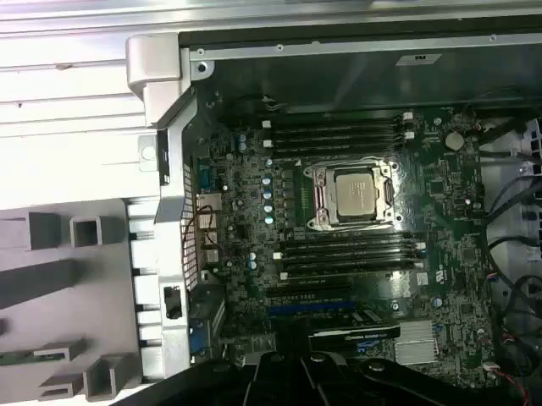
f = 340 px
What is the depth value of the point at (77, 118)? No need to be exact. 15 inches
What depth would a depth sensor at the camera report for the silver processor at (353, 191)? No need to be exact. 14 inches
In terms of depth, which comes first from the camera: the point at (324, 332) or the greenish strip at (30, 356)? The point at (324, 332)
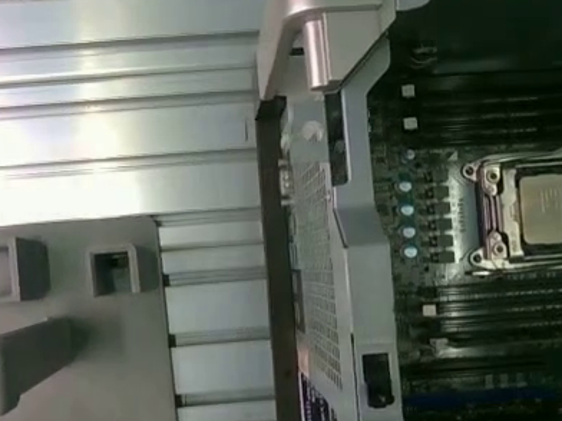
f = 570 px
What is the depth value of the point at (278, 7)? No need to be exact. 9 inches
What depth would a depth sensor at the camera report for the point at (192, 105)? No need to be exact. 15 inches
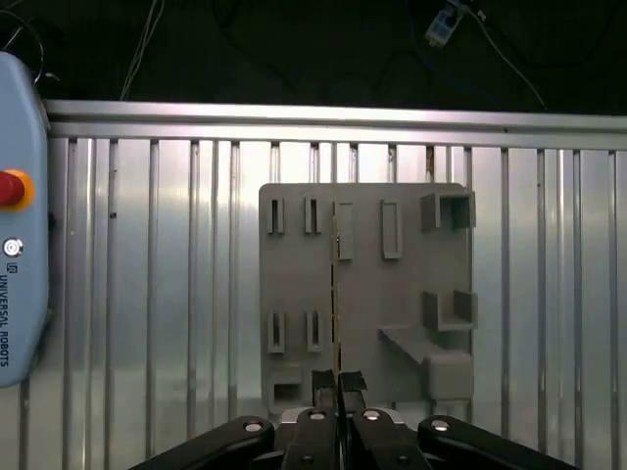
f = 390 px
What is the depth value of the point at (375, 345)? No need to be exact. 15 inches
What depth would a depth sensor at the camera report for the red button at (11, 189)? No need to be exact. 13 inches
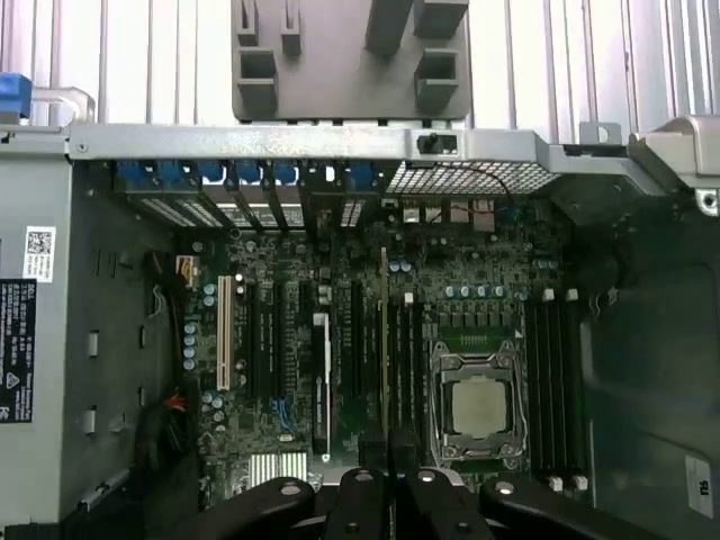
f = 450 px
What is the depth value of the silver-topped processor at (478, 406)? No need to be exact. 14 inches
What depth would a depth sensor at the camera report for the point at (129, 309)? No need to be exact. 11 inches
